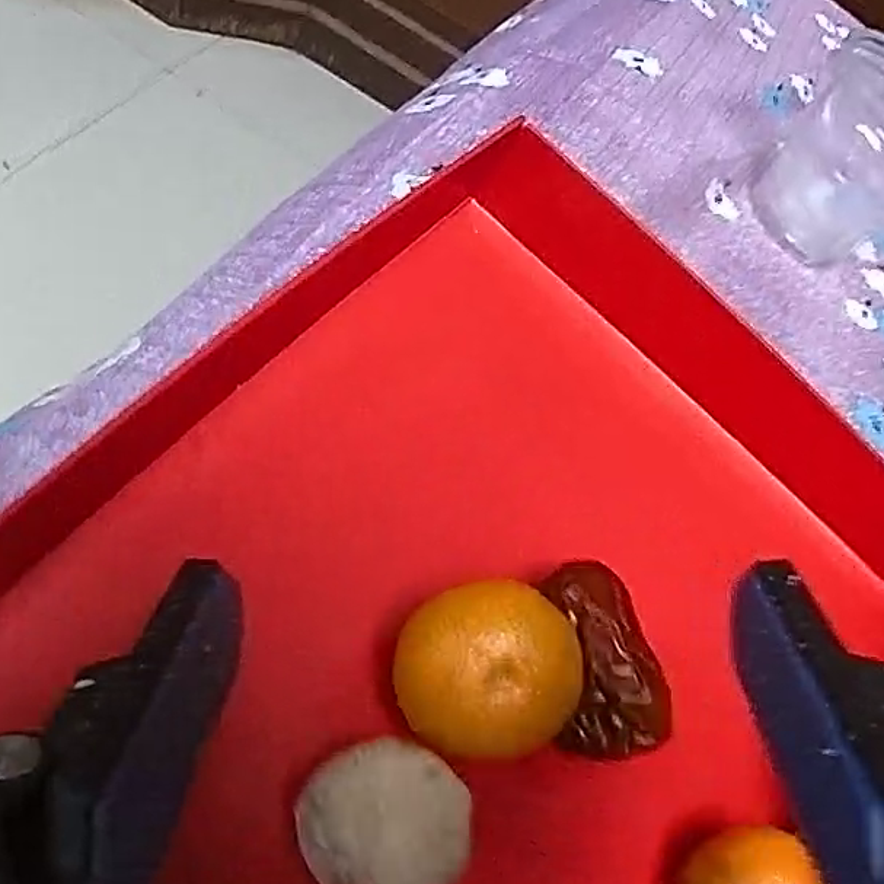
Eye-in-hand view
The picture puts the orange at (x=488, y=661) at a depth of 155 mm.
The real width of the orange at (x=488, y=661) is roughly 36 mm.
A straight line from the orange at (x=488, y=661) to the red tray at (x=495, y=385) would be 90 mm long.
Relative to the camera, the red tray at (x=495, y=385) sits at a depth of 232 mm.
